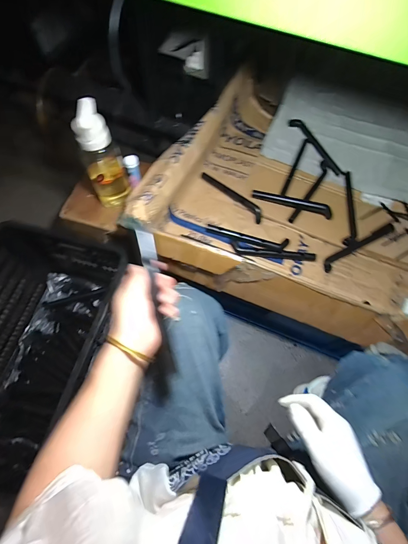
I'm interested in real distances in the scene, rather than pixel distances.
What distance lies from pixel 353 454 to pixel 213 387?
0.24m

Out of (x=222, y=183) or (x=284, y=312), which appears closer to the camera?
(x=284, y=312)

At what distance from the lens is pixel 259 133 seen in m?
0.97

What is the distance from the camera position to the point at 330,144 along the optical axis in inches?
34.41

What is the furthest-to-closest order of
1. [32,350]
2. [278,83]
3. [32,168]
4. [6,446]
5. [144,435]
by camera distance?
[32,168] → [278,83] → [32,350] → [6,446] → [144,435]

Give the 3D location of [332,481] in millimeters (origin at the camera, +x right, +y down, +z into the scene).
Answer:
(148, 241, 320)

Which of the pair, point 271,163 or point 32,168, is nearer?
point 271,163

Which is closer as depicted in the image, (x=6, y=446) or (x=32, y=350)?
(x=6, y=446)

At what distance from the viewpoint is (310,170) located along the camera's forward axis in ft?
2.86

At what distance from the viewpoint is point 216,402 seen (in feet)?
1.70

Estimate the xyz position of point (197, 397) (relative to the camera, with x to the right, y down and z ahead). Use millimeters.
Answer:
(-12, 216, 478)

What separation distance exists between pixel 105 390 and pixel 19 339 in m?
0.65

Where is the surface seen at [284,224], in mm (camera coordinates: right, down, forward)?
(239, -139, 825)

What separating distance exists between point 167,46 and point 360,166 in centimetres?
62.8

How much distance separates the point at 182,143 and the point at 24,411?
0.85 meters

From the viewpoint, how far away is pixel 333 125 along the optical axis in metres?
0.86

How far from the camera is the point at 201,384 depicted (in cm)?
48.1

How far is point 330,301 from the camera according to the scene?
628 millimetres

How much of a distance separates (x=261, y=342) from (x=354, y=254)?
38.6 cm

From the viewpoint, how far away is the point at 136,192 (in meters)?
0.72

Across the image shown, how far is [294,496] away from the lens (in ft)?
0.87

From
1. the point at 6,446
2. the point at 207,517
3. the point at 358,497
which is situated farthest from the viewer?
the point at 6,446

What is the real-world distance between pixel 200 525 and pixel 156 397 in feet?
0.86
